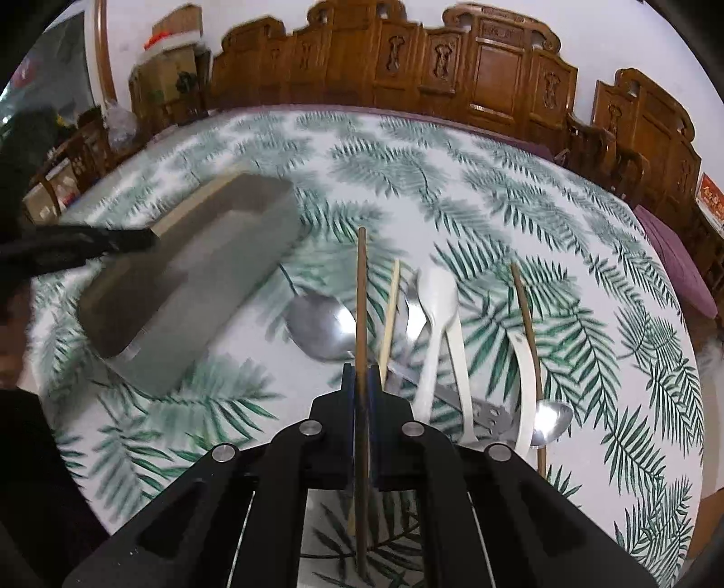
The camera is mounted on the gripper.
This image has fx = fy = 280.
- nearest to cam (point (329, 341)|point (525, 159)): Point (329, 341).
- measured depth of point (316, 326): 7.3 in.
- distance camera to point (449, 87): 34.4 in.
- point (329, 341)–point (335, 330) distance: 0.3 in.
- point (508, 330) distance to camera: 7.5 in.
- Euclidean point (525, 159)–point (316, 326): 21.2 in.
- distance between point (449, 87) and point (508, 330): 47.3 in.
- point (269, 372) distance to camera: 6.7 in.
